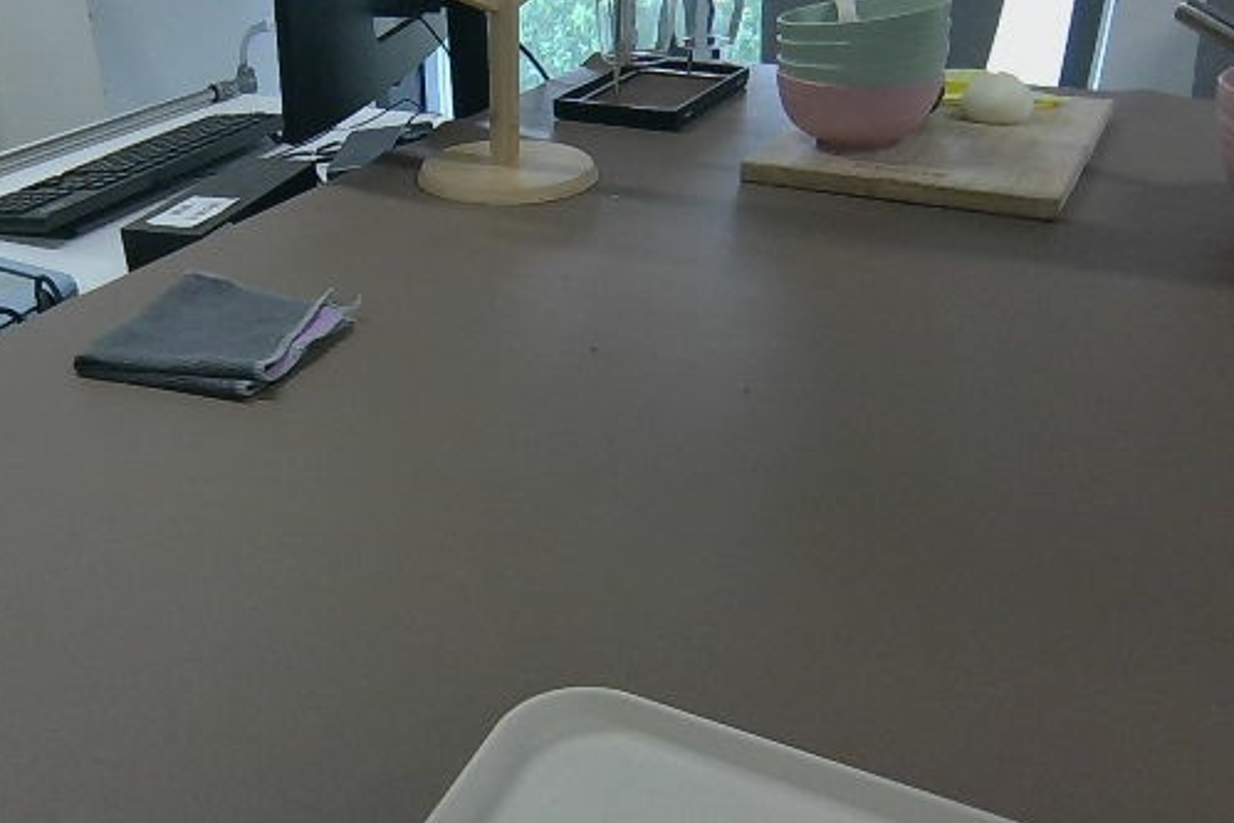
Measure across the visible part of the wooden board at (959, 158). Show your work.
Actual size ≈ 26.5 cm
Endpoints: (745, 158), (1089, 158)
Size in the image = 1089 - 745 = 344 px
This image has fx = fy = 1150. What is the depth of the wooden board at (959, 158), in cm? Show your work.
Distance = focal length × actual size / size in the image = 1150 × 26.5 / 344 = 88.6 cm
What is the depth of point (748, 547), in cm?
48.4
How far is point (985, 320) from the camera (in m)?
0.680
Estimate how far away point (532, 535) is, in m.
0.500
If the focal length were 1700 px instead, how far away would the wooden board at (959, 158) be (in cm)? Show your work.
Distance = focal length × actual size / size in the image = 1700 × 26.5 / 344 = 131.0 cm
